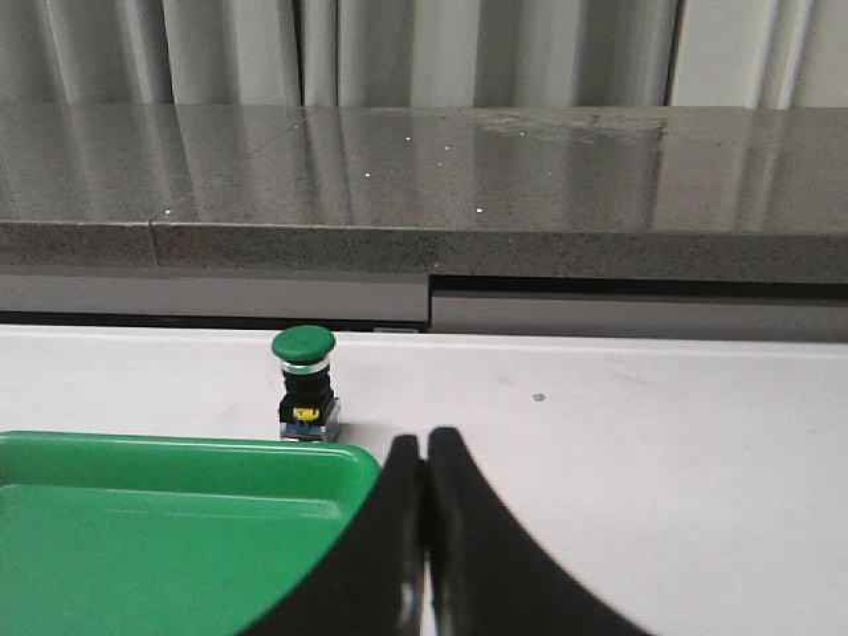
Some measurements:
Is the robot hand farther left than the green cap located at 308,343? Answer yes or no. no
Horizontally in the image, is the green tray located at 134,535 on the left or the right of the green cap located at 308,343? left
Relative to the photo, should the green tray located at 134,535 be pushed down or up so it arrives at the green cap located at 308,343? up
